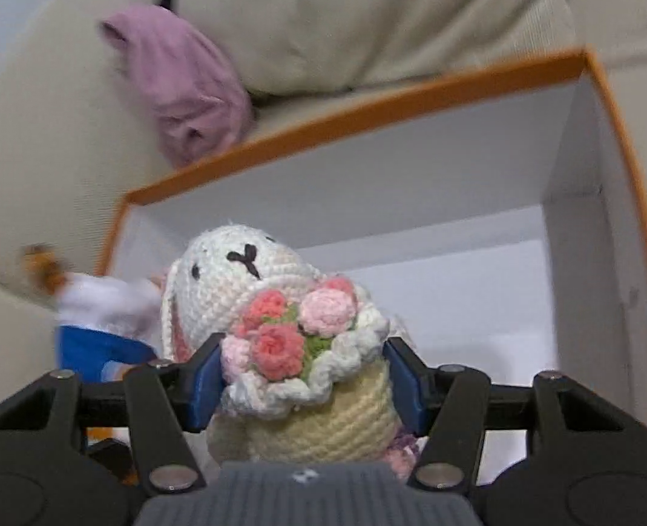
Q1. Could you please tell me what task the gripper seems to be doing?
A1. It seems to be picking up a crocheted stuffed toy and moving it into or out of a box.

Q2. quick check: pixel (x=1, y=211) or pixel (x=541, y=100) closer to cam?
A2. Pixel (x=541, y=100).

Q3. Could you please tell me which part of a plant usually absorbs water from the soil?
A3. The roots

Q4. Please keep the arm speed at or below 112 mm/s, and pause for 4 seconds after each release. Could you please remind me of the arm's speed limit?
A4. 112 mm/s

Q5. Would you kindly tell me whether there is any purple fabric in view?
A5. Yes, there is a bunched-up piece of purple fabric near the top left.

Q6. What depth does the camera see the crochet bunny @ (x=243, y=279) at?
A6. 14.2 centimetres.

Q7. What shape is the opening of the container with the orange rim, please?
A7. The opening of the container looks rectangular.

